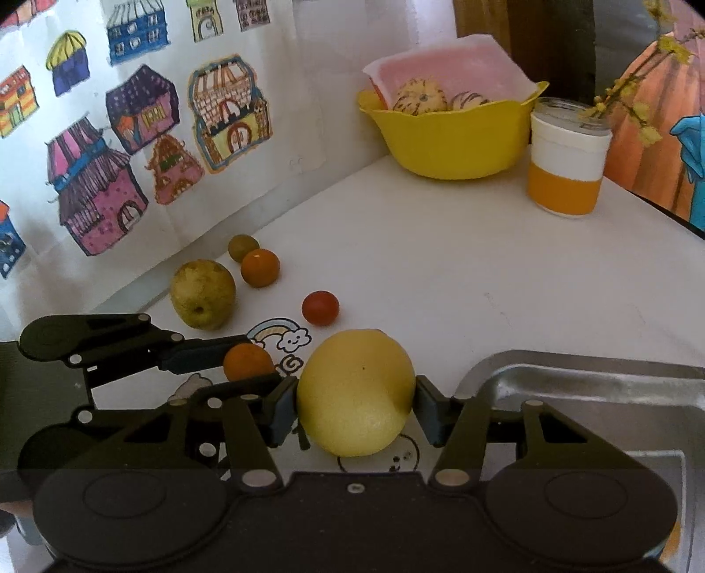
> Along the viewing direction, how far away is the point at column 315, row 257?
Roughly 28.9 centimetres.
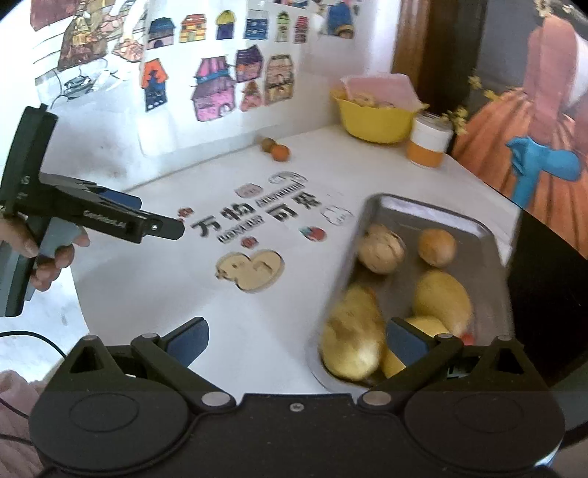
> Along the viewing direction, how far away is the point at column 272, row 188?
Roughly 40.8 centimetres.
